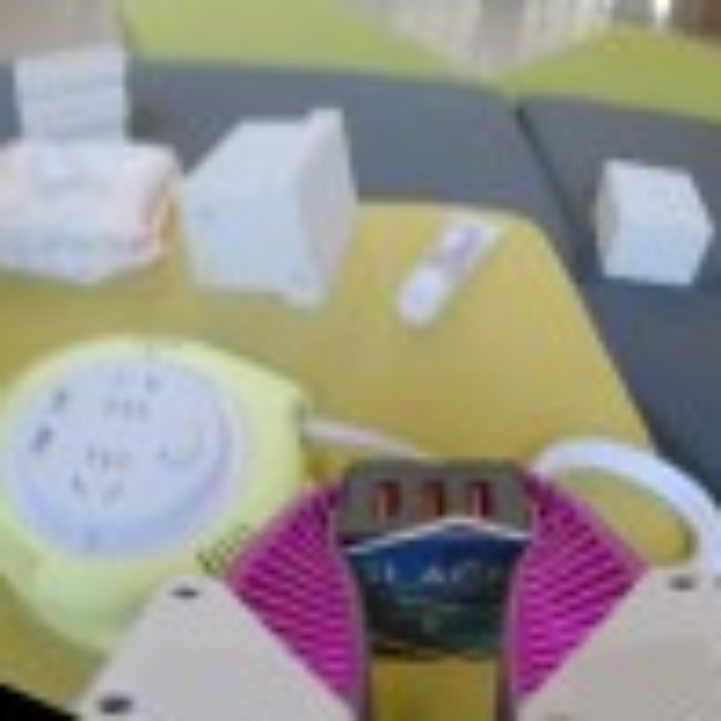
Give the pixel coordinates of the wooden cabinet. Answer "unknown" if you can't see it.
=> unknown
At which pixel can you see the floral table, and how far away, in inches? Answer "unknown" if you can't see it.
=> unknown
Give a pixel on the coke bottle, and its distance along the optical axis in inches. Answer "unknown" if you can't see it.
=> unknown
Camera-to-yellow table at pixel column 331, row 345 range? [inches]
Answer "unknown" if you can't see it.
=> About 13.0 inches from the camera.
